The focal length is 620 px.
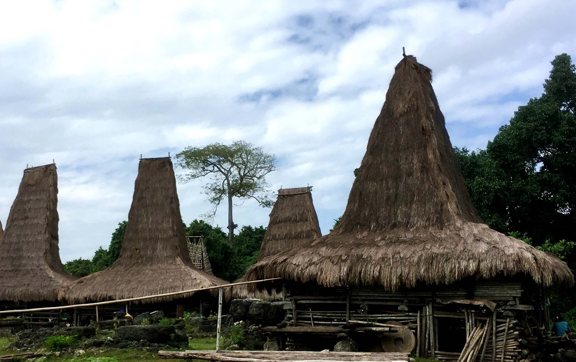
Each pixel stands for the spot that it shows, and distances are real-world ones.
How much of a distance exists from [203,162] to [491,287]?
98.4 feet

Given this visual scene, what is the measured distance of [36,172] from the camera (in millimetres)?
28749

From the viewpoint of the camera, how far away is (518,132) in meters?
27.4

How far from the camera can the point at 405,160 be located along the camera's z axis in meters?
16.6

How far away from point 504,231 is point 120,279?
1661 centimetres

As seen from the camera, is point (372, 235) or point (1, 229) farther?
point (1, 229)

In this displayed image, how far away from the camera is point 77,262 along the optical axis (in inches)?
1548

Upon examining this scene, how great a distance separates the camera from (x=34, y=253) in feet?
87.5

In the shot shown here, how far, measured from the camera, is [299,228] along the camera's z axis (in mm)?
30749

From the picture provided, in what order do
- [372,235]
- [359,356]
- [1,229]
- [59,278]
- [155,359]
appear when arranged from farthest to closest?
[1,229]
[59,278]
[372,235]
[155,359]
[359,356]

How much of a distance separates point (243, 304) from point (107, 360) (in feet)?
44.2

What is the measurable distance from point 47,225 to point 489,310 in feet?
67.7

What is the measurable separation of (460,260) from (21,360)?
385 inches

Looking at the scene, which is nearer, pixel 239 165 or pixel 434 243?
pixel 434 243

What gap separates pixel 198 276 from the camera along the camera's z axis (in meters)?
24.5

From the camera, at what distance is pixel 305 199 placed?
3154cm

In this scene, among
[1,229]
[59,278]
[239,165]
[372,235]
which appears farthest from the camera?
[239,165]

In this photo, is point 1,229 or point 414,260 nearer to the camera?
point 414,260

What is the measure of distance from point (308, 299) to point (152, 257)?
1204 cm

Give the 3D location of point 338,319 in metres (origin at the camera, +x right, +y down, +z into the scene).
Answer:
(1.23, 3.39, 15.23)

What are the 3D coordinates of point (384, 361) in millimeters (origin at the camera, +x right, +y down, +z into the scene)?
(1334, 2514, 8701)

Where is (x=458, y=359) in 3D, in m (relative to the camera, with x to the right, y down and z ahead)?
(3.58, 3.77, 13.28)

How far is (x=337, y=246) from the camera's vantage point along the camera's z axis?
1562 centimetres
